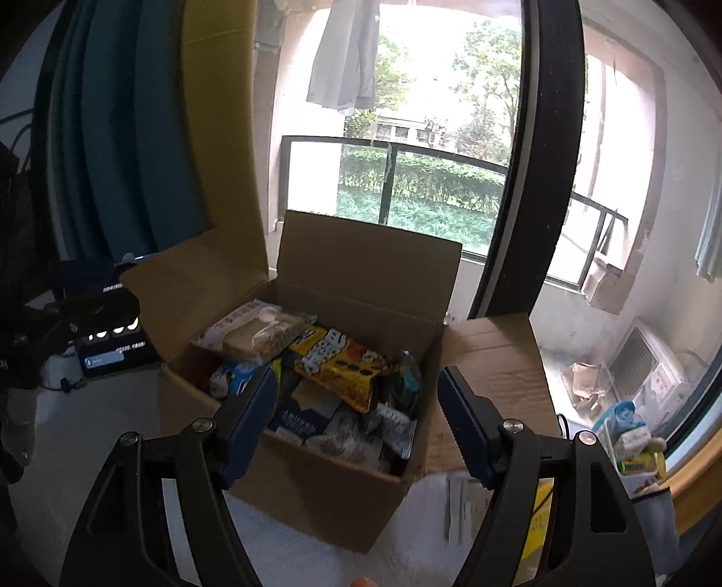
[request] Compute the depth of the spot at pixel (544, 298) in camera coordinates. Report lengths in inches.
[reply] 63.4 inches.
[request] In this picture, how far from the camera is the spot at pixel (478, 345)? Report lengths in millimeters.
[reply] 295 millimeters.
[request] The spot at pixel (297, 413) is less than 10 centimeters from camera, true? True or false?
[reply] False.
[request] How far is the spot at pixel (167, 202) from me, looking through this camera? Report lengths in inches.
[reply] 12.2 inches.
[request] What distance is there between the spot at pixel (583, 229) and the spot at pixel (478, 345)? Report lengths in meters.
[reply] 1.872 meters.
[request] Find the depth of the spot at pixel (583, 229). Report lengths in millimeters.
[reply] 1408 millimeters.
